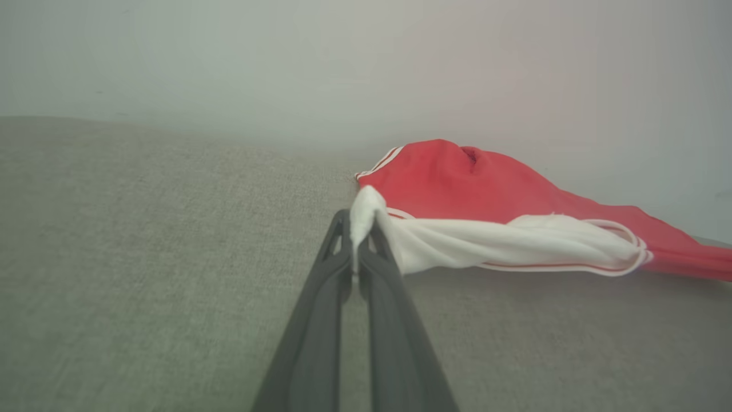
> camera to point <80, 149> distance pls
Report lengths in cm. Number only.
20.9
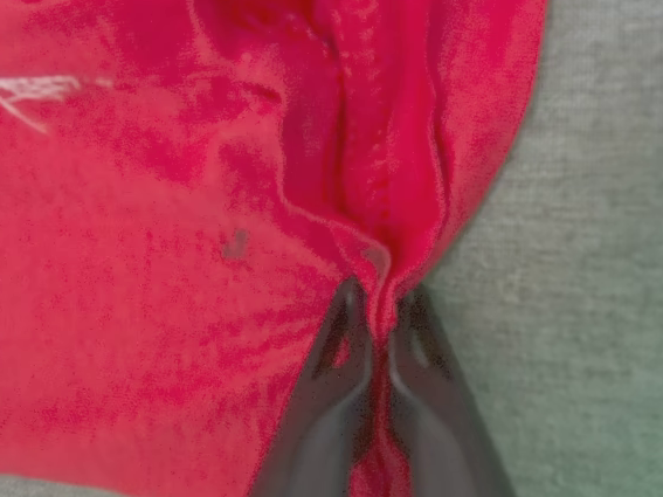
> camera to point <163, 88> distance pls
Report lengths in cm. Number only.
10.1
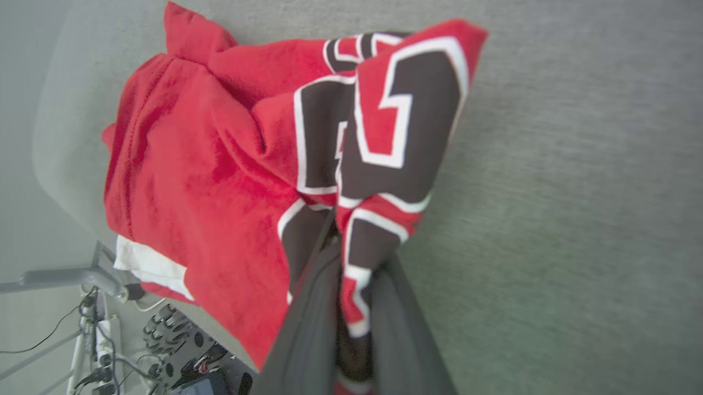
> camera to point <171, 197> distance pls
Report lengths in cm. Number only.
14.3
